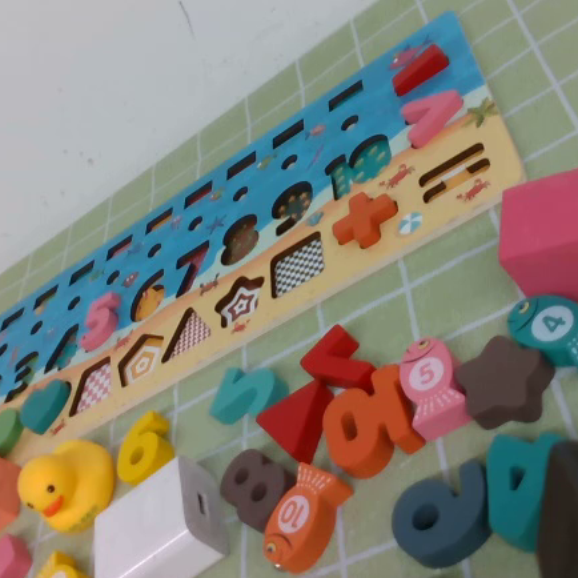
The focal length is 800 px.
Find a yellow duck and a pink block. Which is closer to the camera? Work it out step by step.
Yellow duck: at (65, 485), depth: about 41.7 cm
Pink block: at (566, 225), depth: about 29.8 cm
Compare the depths: 29.8 < 41.7
Closer to the camera: pink block
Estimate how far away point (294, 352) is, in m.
0.410
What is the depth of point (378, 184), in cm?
44.3
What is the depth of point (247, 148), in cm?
57.9
